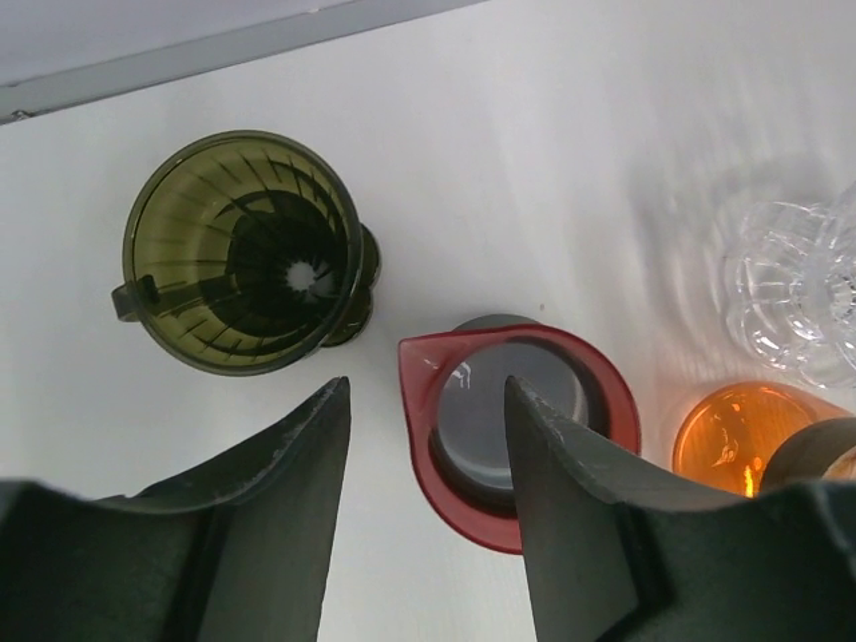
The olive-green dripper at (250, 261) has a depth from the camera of 11.0 in.
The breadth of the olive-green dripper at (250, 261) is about 4.8 in.
